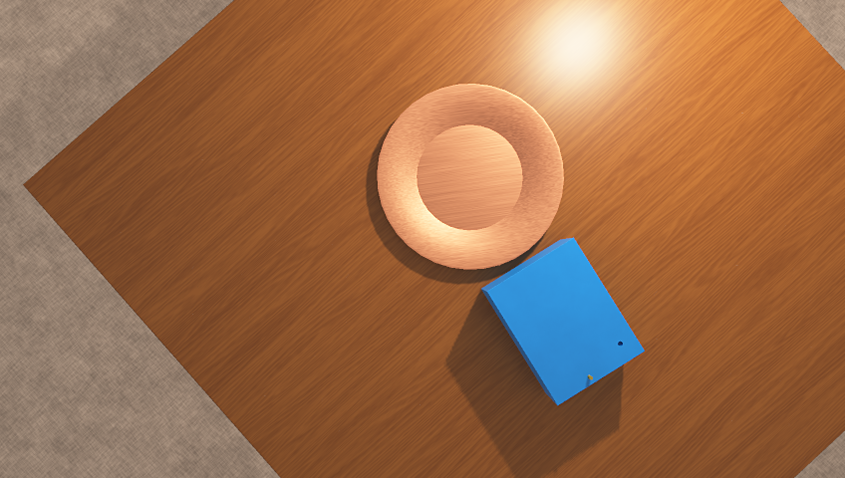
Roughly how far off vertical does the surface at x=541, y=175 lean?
about 76 deg
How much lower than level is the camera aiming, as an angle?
about 88 deg
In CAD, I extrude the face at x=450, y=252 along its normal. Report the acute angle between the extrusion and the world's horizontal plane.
about 76 deg
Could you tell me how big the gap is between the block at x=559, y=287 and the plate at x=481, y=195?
about 0.5 in
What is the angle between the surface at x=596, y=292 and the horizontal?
about 0 deg
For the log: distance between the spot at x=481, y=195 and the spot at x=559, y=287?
about 6.7 in
